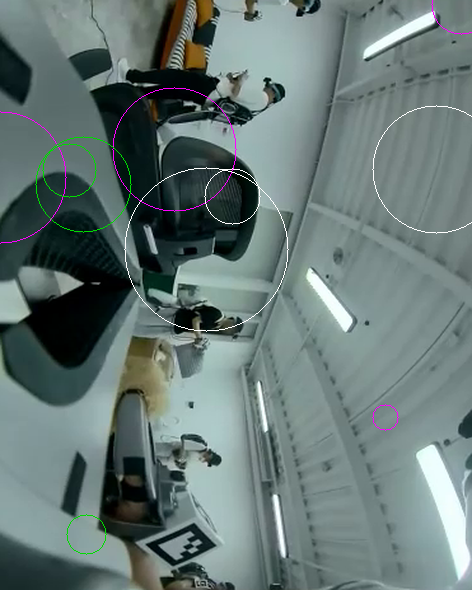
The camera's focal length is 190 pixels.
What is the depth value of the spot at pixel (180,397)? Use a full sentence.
By my estimate, the spot at pixel (180,397) is 4.57 m from the camera.
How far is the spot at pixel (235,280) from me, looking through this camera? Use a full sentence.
The z-distance from the camera to the spot at pixel (235,280) is 4.07 m.
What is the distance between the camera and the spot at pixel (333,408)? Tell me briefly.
The spot at pixel (333,408) sits 2.07 m from the camera.
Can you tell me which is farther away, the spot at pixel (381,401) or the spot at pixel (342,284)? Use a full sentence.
Comparing the spot at pixel (381,401) with the spot at pixel (342,284), the object at greater depth is the spot at pixel (342,284).
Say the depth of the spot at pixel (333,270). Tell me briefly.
The depth of the spot at pixel (333,270) is 2.64 m.
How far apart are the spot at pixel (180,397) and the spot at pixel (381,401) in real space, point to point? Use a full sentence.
The Euclidean distance from the spot at pixel (180,397) to the spot at pixel (381,401) measures 4.47 m.
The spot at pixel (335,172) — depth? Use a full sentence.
From the lens, the spot at pixel (335,172) is about 2.59 m away.
